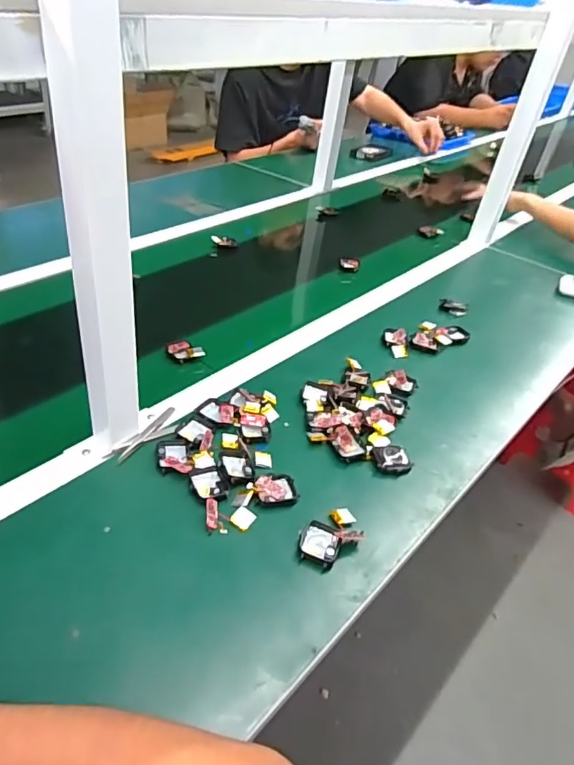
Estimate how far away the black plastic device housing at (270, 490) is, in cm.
56.4
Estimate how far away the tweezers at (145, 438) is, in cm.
62.1
